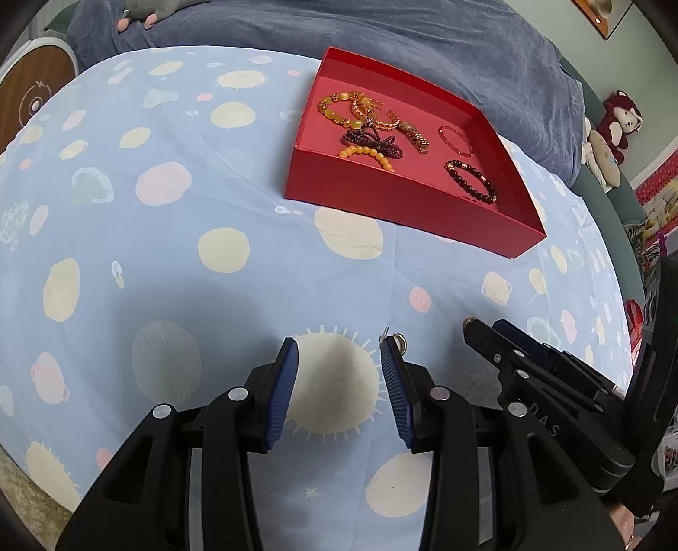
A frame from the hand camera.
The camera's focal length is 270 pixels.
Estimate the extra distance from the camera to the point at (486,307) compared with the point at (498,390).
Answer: Roughly 2.9 cm.
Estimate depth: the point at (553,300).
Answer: Depth: 24.3 cm.
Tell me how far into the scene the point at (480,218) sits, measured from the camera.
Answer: Roughly 18.8 cm from the viewpoint.
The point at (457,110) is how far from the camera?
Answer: 31.2 cm.
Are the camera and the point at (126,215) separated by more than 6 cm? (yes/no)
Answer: Yes.
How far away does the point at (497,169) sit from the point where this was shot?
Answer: 27.3 cm.
